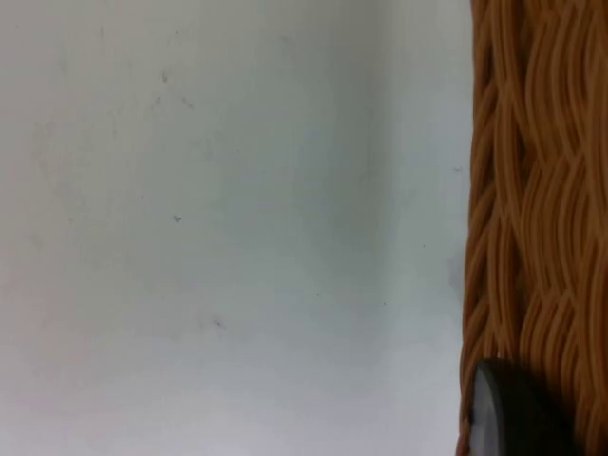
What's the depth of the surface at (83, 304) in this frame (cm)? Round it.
About 28 cm.
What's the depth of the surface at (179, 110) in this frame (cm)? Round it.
About 30 cm.
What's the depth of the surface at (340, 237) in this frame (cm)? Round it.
About 35 cm.
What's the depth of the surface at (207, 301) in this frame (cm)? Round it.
About 31 cm.
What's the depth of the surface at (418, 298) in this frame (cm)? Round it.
About 37 cm.
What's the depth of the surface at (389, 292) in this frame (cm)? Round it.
About 36 cm.
